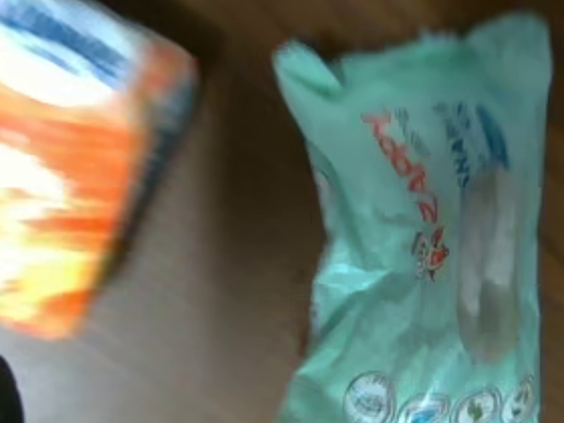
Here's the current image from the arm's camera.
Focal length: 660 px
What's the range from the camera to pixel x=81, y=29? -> 14.2 cm.
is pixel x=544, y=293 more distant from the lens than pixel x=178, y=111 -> Yes.
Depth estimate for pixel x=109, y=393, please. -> 18.1 cm.
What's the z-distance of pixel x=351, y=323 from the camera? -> 16.7 cm.
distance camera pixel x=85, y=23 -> 14.3 cm.
